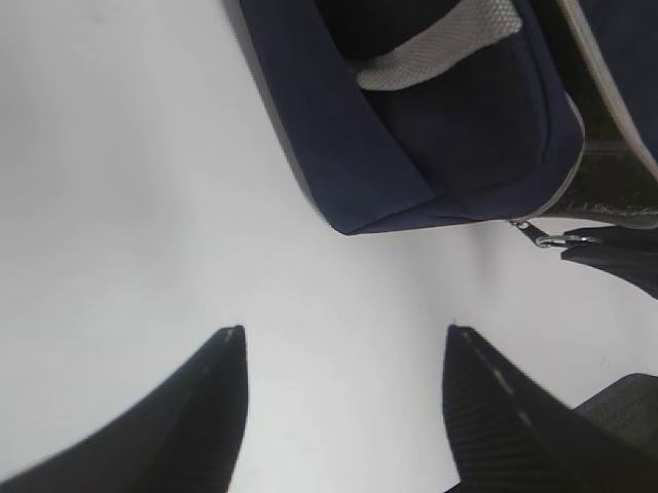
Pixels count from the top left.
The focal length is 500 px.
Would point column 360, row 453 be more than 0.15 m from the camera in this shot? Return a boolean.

true

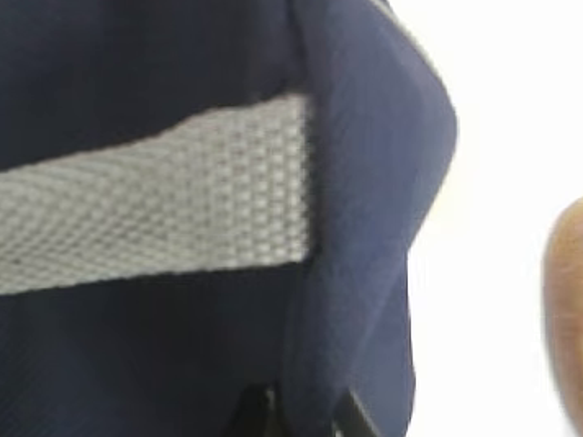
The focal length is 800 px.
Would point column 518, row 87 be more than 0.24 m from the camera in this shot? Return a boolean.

true

